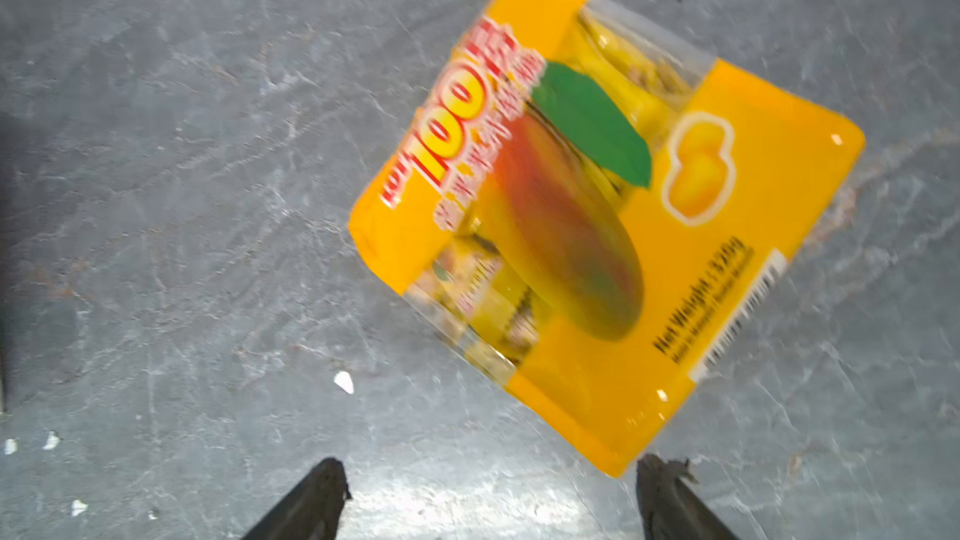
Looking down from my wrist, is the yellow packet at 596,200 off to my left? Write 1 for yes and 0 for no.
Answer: 0
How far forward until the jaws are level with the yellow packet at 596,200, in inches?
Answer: 2.5
